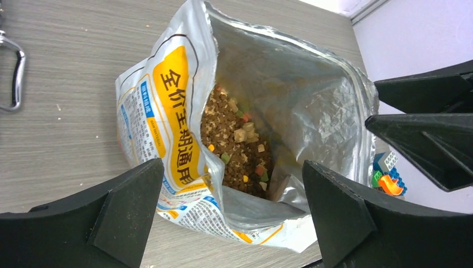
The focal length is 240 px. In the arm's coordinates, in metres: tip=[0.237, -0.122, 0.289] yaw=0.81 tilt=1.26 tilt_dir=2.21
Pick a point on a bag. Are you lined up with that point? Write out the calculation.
Bag: pixel (309, 96)
Spot straight below the gripper: (221, 168)
Offset right in the picture ≈ 0.116 m
Offset up in the picture ≈ 0.097 m
Picture right, in the arm's axes = (cos(yaw), sin(yaw)) = (cos(0.81), sin(0.81)) = (0.689, 0.724)
Picture up, in the arm's axes = (-sin(yaw), cos(yaw)) = (-0.724, 0.689)
Move = offset right × picture right + offset up × picture up = 0.116 × (0.689, 0.724) + 0.097 × (-0.724, 0.689) = (0.010, 0.151) m
Target = tip + move = (0.237, -0.122) + (0.010, 0.151) = (0.247, 0.029) m
Distance to move = √(0.010² + 0.151²) = 0.151 m
Lined up (within 0.02 m)? 0.151 ≥ 0.02, so no
